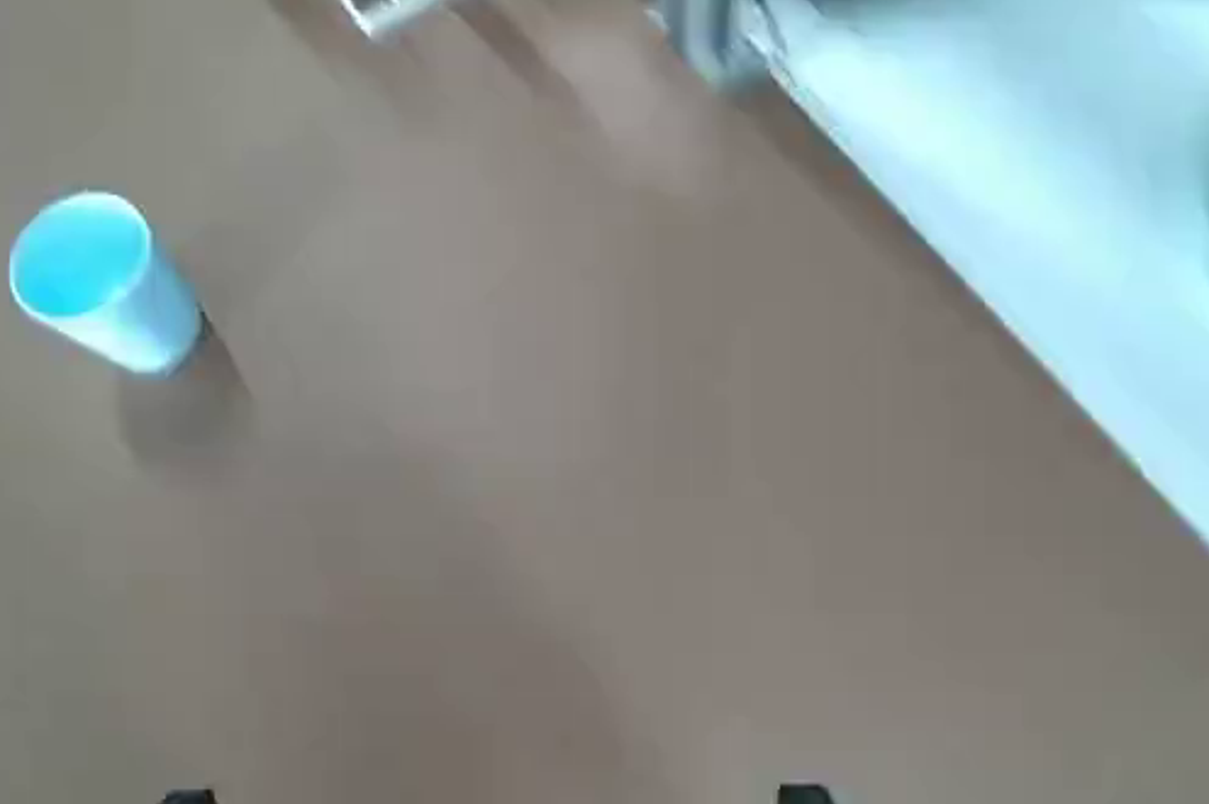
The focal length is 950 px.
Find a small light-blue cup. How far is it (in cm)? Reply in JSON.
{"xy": [93, 276], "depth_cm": 52.8}
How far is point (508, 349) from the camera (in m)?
0.54
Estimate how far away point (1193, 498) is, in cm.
46.8
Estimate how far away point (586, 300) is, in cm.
54.2
